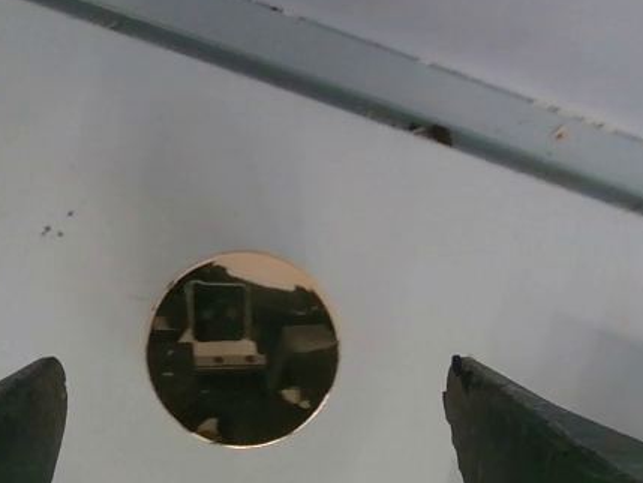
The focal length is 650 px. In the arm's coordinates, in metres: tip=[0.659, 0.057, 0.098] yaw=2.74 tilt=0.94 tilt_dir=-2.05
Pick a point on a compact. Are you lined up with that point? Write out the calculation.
Compact: at (243, 348)
Going straight down, the gripper lands at: (245, 365)
Error right in the picture ≈ -0.001 m
Error up in the picture ≈ 0.004 m
Picture right, in the arm's axes = (cos(yaw), sin(yaw)) = (cos(2.74), sin(2.74)) = (-0.920, 0.391)
Picture up, in the arm's axes = (-sin(yaw), cos(yaw)) = (-0.391, -0.920)
Move = error right × picture right + error up × picture up = -0.001 × (-0.920, 0.391) + 0.004 × (-0.391, -0.920) = (-0.001, -0.004) m
New position = tip + move = (0.659, 0.057) + (-0.001, -0.004) = (0.658, 0.053) m
Distance to move = √((-0.001)² + (-0.004)²) = 0.004 m
Lined up (within 0.02 m)? 0.004 < 0.02, so yes
